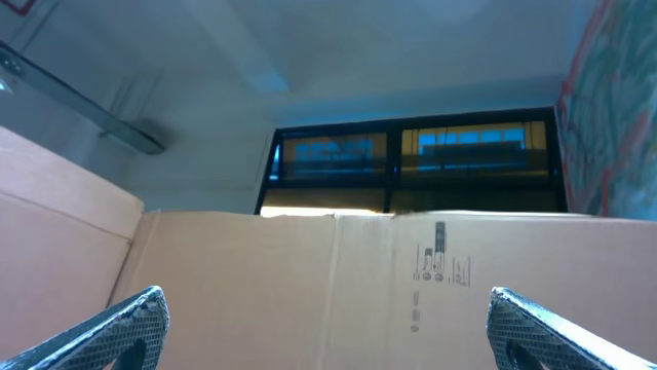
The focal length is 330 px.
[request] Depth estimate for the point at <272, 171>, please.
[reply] Maybe 3.05 m.
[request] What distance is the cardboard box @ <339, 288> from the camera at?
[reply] Somewhere near 0.73 m.
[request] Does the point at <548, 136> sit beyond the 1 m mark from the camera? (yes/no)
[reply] yes
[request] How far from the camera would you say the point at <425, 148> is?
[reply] The depth is 2.59 m.
